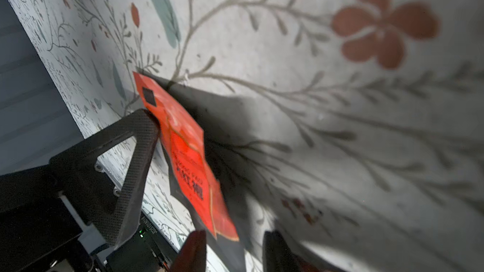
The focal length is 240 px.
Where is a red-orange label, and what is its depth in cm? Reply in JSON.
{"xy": [180, 131], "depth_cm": 10.4}
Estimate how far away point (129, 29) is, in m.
0.11
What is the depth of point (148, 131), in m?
0.14
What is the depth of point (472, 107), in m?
0.04
